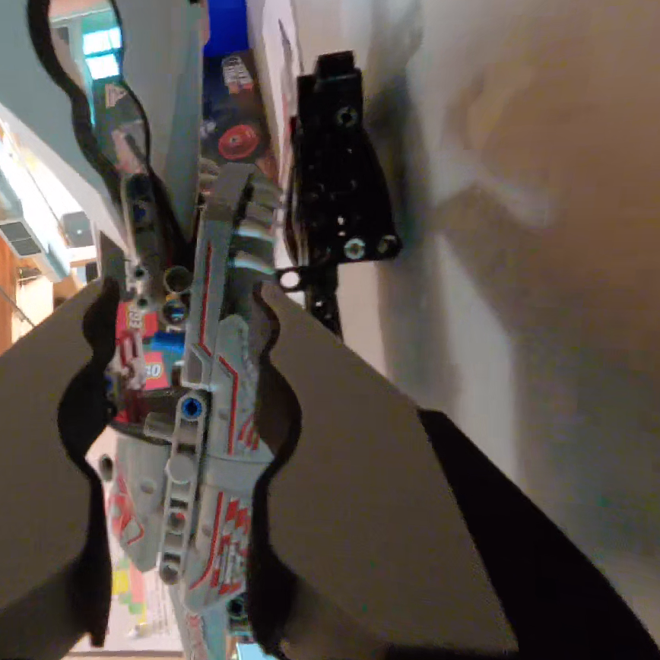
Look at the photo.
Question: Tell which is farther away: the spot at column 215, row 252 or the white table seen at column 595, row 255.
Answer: The spot at column 215, row 252.

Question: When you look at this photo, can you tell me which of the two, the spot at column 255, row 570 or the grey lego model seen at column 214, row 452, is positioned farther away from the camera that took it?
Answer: The grey lego model seen at column 214, row 452.

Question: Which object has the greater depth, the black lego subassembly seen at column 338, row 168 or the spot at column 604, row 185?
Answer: The black lego subassembly seen at column 338, row 168.

